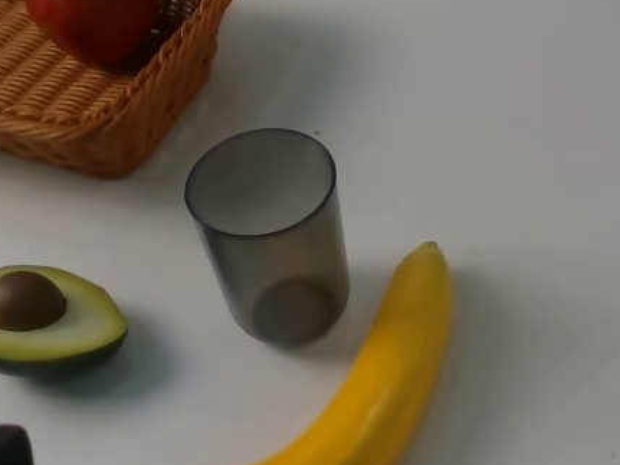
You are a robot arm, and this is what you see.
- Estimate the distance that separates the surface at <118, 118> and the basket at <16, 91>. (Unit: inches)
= 5.3
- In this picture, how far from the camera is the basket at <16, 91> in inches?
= 23.2
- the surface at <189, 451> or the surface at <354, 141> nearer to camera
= surface at <189, 451>
